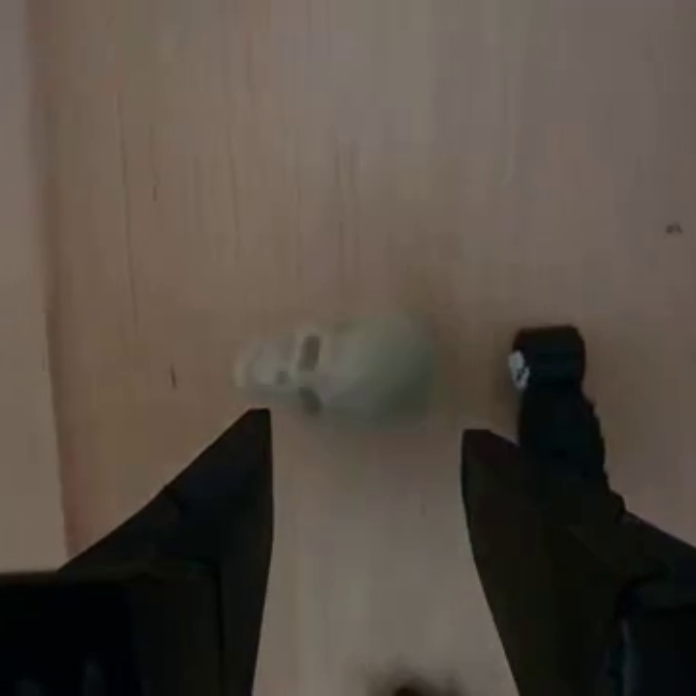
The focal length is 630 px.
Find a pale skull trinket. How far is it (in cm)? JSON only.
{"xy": [335, 368], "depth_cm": 11.5}
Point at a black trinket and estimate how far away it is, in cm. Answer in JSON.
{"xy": [557, 395], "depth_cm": 11.4}
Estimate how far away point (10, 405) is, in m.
0.12
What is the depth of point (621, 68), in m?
0.11
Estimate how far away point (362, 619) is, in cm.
12.7
